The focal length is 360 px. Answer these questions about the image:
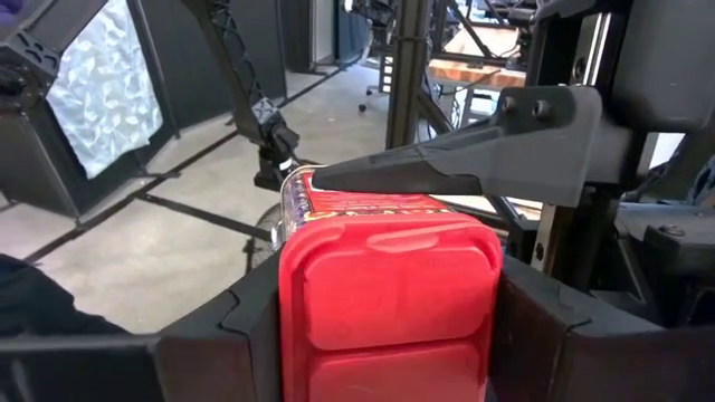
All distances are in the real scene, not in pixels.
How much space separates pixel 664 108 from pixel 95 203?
7.930ft

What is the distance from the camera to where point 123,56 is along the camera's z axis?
6.819 ft

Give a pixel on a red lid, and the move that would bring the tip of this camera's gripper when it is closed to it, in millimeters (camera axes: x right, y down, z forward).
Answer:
(384,302), offset (-4, 2, -35)

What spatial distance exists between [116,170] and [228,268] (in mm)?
1039

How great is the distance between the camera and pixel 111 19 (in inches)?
77.52

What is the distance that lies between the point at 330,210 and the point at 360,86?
12.709 feet

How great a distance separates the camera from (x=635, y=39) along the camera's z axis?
8.6cm

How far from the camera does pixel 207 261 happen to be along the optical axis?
5.578 ft

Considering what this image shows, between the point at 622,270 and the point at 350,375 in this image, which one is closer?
the point at 350,375

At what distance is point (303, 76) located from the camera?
3927 mm

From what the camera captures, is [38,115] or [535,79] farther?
[38,115]

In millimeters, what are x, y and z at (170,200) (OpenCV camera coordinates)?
(-1073, 6, 2107)

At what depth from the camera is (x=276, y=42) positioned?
125.85 inches

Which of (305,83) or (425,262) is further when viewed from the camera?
(305,83)

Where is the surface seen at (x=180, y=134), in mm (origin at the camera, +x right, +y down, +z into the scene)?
(-1321, -491, 2744)

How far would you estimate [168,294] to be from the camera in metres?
1.540

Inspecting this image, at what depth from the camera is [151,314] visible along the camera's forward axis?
4.766 feet

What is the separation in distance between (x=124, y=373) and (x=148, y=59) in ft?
9.167
